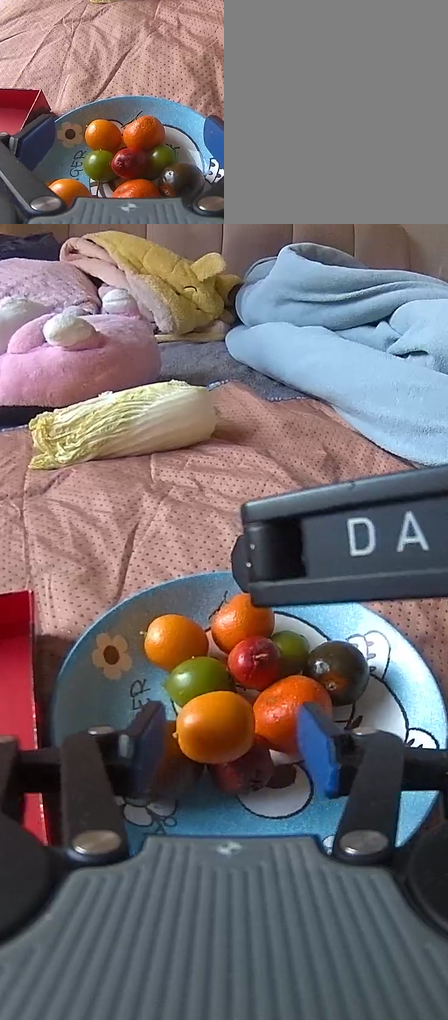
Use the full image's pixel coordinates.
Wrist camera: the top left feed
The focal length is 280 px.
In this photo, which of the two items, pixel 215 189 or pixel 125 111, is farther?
pixel 125 111

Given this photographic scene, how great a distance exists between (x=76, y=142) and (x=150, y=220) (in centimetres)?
25.0

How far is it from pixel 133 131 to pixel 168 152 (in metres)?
0.037

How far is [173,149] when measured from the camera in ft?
0.836

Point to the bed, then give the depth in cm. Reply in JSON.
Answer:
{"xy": [206, 51], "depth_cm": 33.4}

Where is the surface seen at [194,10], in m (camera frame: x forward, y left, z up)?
(0.396, -0.126, 0.151)

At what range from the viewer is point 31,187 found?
69mm

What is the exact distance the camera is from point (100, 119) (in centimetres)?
28.7

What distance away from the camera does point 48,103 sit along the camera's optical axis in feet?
1.179

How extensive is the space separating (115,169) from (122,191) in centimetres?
2.3

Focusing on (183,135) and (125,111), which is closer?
(183,135)

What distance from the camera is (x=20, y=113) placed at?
35.3 cm

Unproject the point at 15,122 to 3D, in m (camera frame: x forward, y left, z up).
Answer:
(0.346, 0.123, -0.016)

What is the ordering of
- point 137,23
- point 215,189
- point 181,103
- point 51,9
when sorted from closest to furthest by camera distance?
point 215,189
point 181,103
point 137,23
point 51,9

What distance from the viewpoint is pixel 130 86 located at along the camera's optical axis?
342 millimetres

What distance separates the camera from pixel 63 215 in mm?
59

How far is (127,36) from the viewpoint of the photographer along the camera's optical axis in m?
0.402

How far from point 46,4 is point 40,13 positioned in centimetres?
3.1
